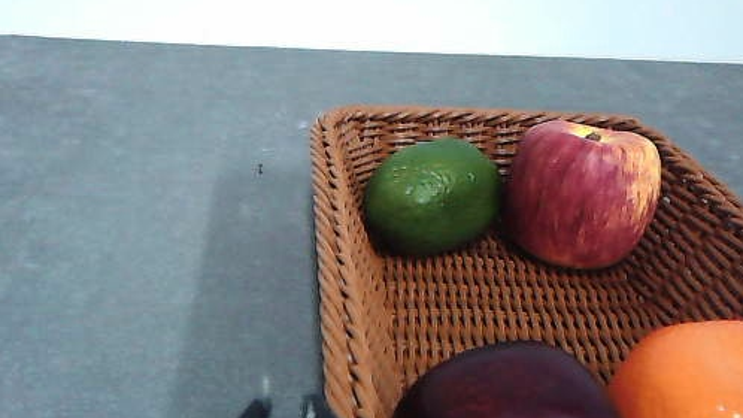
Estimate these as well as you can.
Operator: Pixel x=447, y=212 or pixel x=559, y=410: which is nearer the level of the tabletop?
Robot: Of pixel x=447, y=212 and pixel x=559, y=410, pixel x=447, y=212 is lower.
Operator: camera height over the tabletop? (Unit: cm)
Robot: The camera is 20.8 centimetres above the tabletop.
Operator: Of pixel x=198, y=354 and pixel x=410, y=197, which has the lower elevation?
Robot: Of pixel x=198, y=354 and pixel x=410, y=197, pixel x=198, y=354 is lower.
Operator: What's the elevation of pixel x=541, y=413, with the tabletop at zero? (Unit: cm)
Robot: Measured up from the tabletop, pixel x=541, y=413 is at 6.9 centimetres.
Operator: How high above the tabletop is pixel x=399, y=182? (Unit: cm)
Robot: Measured up from the tabletop, pixel x=399, y=182 is at 5.9 centimetres.
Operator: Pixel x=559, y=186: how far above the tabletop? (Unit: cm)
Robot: Measured up from the tabletop, pixel x=559, y=186 is at 6.4 centimetres.
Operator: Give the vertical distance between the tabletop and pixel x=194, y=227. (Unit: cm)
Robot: Pixel x=194, y=227 is 0.0 centimetres above the tabletop.
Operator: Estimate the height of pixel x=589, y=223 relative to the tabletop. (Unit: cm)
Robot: Relative to the tabletop, the height of pixel x=589, y=223 is 5.0 centimetres.
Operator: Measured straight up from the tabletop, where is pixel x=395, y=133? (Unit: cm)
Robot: Measured up from the tabletop, pixel x=395, y=133 is at 5.2 centimetres.
